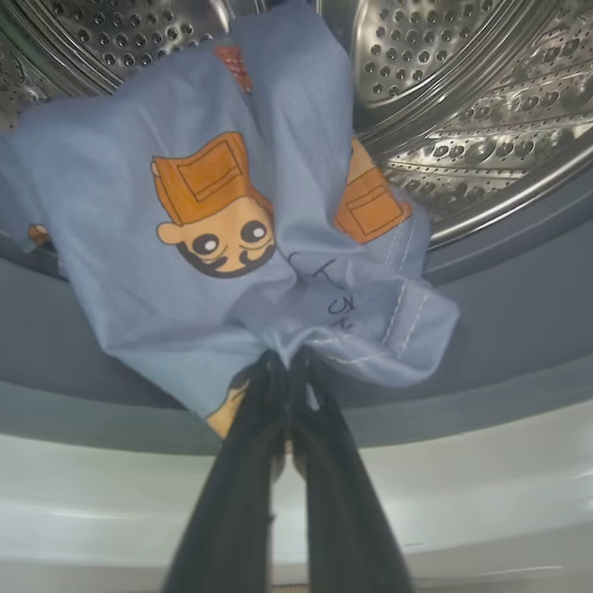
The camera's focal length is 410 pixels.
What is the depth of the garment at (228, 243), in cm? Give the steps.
True span ~ 12.1 cm
Endpoints: (82, 307), (382, 176)
Apparent span = sqrt((382 - 82)**2 + (307 - 176)**2) = 327 px
Distance = focal length * true span / apparent span = 410 * 12.1 / 327 = 15.2 cm
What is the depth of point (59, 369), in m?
0.121
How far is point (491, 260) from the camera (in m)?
0.151
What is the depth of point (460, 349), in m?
0.129
